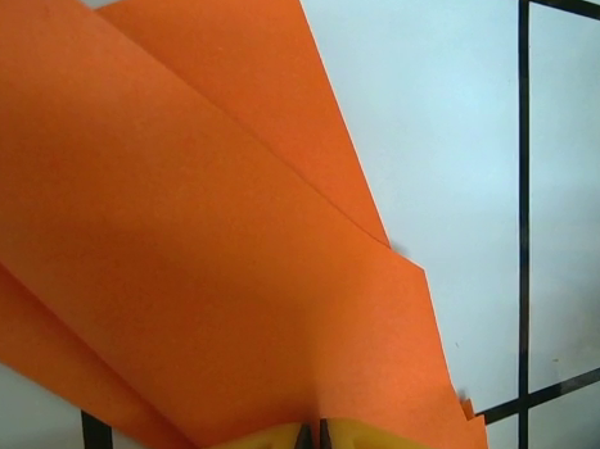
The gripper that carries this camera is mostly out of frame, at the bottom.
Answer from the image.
- Where do I need to move, side to side and up and down, to be pointing at the paper at (179, 214)? Measure in centimeters.
- left: 1.9 centimeters, up: 4.5 centimeters
